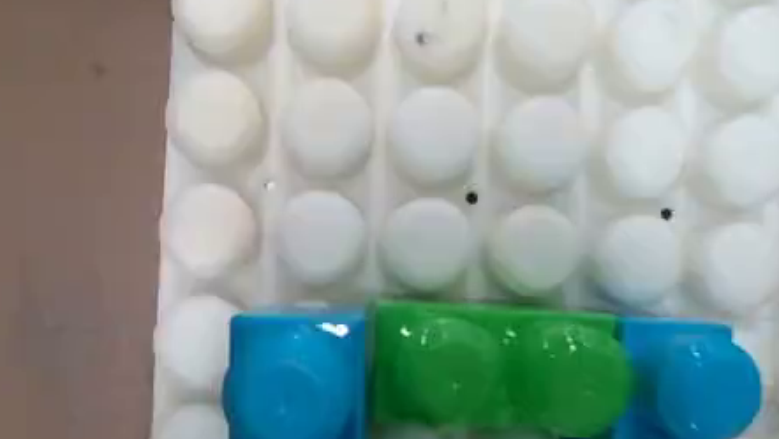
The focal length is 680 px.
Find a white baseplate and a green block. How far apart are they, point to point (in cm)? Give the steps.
White baseplate: at (499, 136), depth ≈ 19.7 cm
Green block: at (460, 365), depth ≈ 15.7 cm
Gap in the image plane ≈ 6.4 cm
Depth gap = 19.7 − 15.7 = 4.0 cm
Total distance = √(gap in the image plane² + depth gap²) = √(6.4² + 4.0²) = 7.5 cm
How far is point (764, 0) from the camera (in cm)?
20.1
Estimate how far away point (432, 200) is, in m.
0.195
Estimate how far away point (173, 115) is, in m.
0.189
